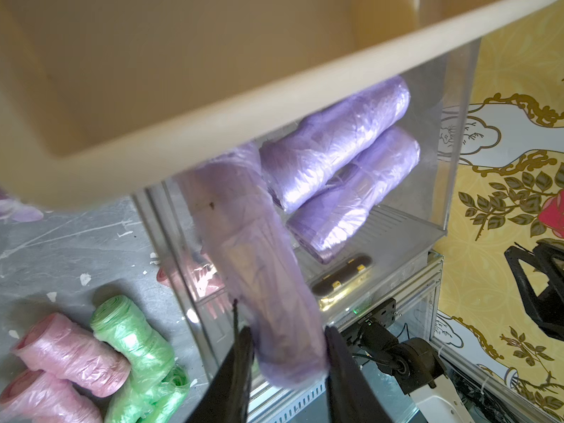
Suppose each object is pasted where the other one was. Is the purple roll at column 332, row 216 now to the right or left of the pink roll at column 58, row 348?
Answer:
left
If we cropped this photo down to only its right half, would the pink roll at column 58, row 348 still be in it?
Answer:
no
